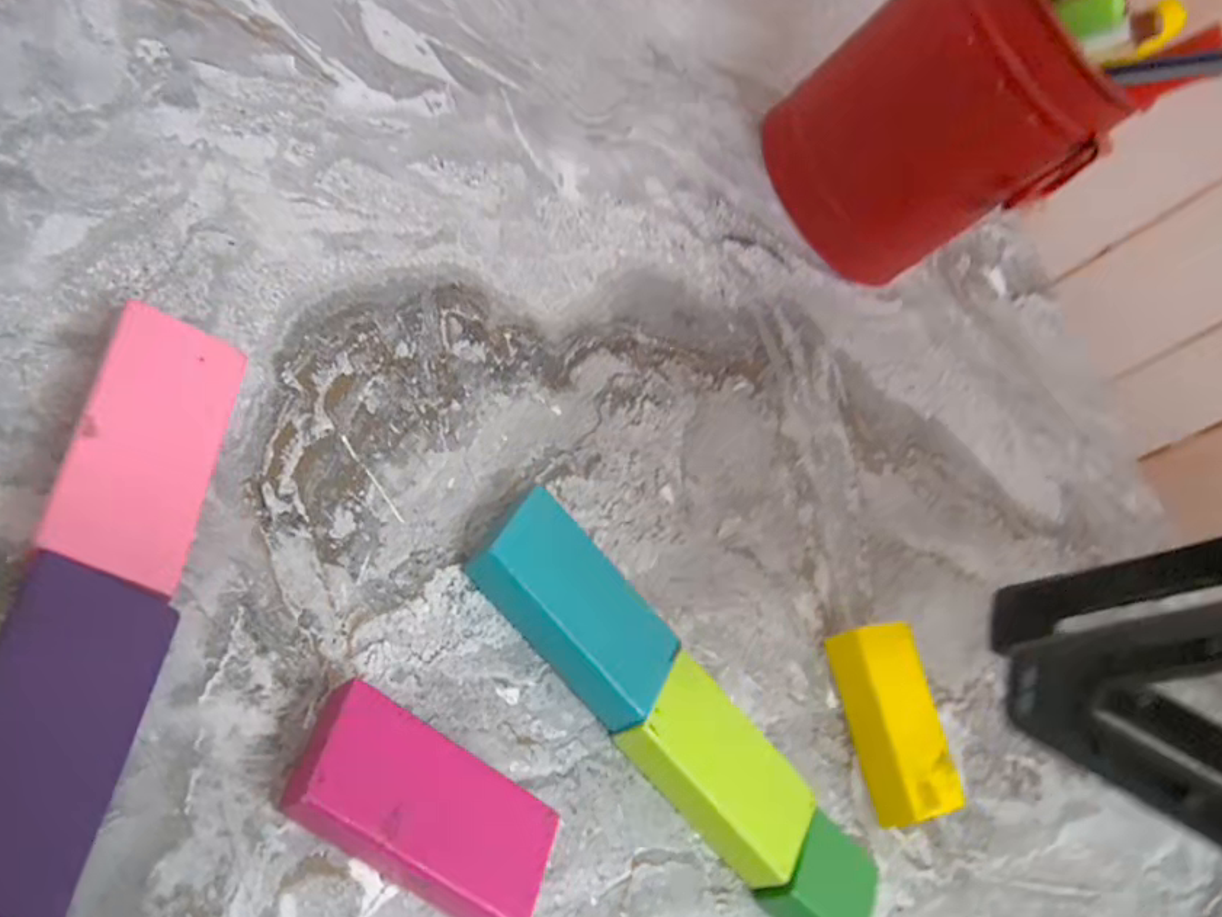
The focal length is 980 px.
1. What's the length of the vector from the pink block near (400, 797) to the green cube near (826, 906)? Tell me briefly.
Best guess: 136mm.
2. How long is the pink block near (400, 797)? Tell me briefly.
Around 62mm long.
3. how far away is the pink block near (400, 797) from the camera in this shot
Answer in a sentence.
Its depth is about 211mm.
